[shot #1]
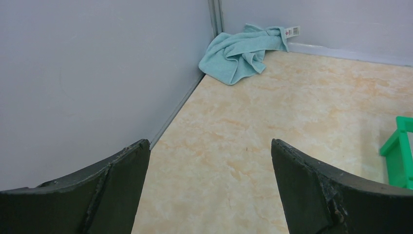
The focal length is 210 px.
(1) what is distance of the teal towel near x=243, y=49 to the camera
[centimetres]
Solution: 63.9
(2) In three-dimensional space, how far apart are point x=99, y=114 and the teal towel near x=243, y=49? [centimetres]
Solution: 44.3
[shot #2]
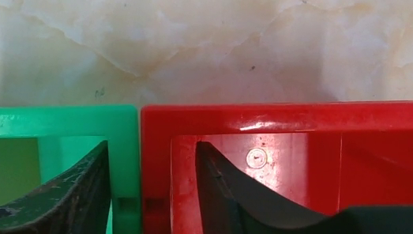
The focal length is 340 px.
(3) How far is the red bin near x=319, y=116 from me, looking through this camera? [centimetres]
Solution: 13.1
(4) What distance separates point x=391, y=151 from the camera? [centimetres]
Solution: 16.9
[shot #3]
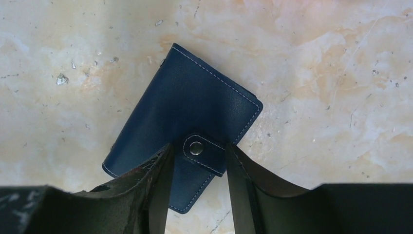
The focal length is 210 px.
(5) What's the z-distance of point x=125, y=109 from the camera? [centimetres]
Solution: 16.1
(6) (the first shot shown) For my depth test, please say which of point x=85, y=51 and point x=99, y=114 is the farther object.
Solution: point x=99, y=114
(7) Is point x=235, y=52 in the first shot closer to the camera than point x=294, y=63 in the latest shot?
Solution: no
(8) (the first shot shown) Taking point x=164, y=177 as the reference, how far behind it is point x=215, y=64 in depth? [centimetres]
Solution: 20.0
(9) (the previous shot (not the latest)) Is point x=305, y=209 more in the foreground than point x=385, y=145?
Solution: yes
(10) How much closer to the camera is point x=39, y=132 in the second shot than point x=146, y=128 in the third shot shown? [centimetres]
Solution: 3.3
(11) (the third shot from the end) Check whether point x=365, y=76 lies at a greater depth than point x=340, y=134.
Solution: yes
